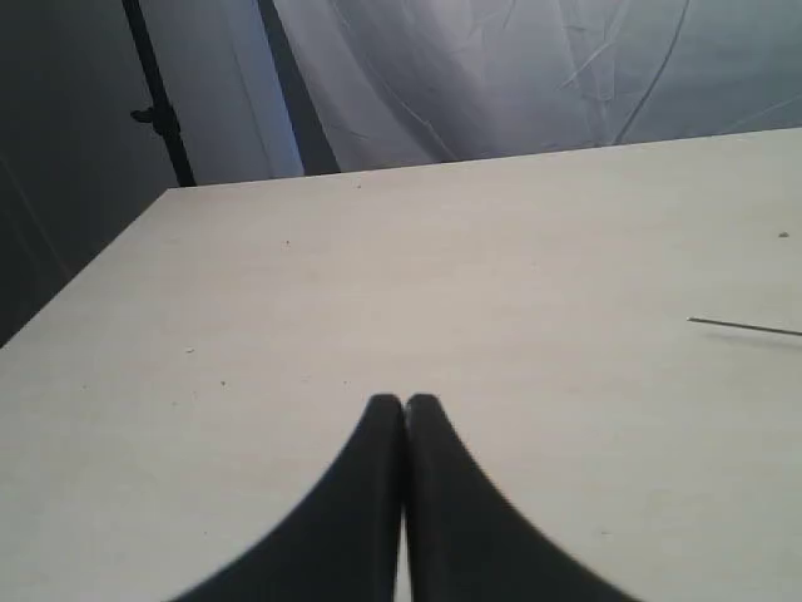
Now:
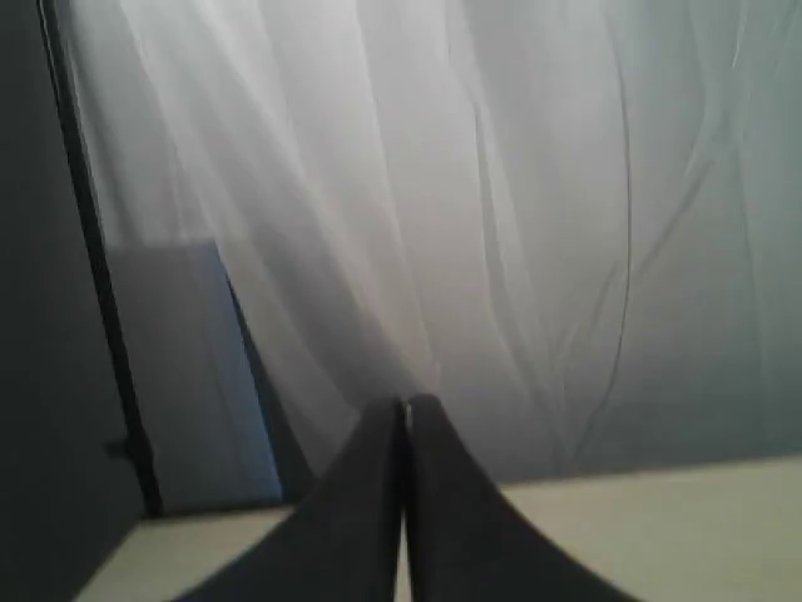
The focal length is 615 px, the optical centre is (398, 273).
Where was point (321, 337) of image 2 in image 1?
[349, 0]
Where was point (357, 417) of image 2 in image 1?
[387, 96]
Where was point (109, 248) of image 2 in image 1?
out of view
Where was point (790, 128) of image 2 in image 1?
out of view
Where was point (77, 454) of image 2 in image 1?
[105, 122]
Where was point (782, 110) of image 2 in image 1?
out of view
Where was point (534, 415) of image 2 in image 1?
[577, 94]
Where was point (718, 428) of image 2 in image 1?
[777, 109]
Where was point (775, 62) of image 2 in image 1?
out of view
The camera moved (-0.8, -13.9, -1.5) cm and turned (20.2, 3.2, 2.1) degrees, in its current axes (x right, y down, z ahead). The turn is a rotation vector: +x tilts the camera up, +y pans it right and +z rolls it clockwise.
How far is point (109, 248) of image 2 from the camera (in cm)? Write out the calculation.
Same point in image 1: out of view, so can't triangulate
Depth by eye ~ 88.3 cm
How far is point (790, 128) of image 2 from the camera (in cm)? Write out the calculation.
Same point in image 1: out of view, so can't triangulate
Depth by eye ~ 72.4 cm
